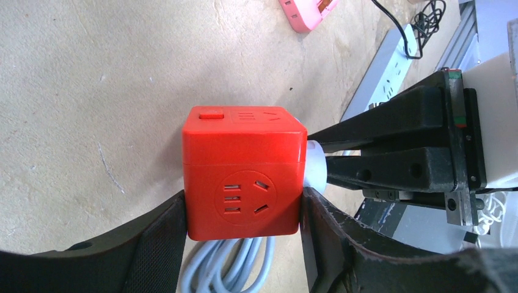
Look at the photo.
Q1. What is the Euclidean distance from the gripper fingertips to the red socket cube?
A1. 0.029 meters.

